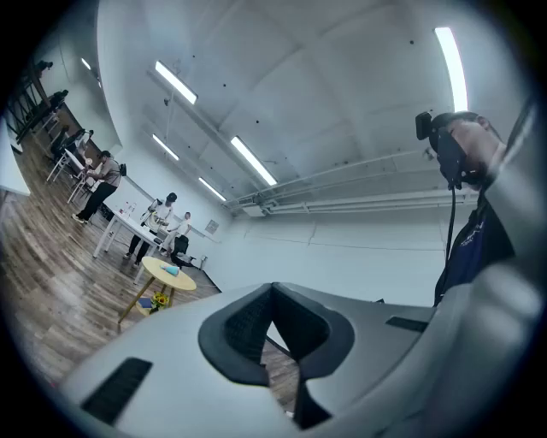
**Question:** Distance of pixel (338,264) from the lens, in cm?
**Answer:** 265.8 centimetres

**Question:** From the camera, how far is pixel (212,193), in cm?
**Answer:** 680.7 centimetres

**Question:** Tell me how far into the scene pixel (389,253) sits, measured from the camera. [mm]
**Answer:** 2072 millimetres

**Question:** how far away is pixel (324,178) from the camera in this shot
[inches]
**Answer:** 148.2 inches

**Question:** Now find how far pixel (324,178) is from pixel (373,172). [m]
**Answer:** 1.450 metres

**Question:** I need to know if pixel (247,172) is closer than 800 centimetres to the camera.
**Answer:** Yes

